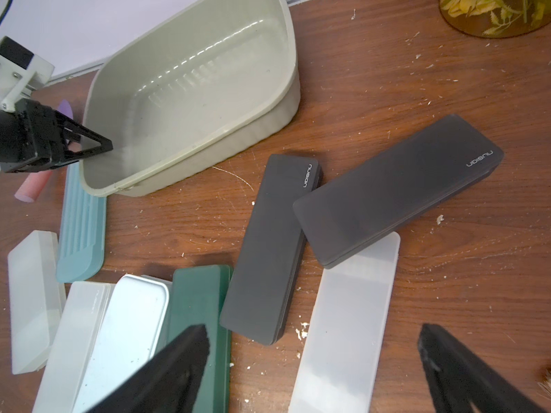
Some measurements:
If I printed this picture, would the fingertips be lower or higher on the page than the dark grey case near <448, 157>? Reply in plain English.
The fingertips are lower in the picture.
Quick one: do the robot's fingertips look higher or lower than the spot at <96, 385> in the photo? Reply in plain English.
The robot's fingertips are higher in the photo.
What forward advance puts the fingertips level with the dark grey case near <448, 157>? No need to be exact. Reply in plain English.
Ignoring sideways offset, the dark grey case near <448, 157> is ahead of the fingertips along the approach axis by 15 cm.
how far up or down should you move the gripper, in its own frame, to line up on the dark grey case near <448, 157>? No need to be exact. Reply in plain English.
The gripper's vertical error to the dark grey case near <448, 157>, expressed in its own frame, is 3 cm up.
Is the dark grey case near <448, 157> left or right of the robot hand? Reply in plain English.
Relative to the end effector, the dark grey case near <448, 157> falls on the right.
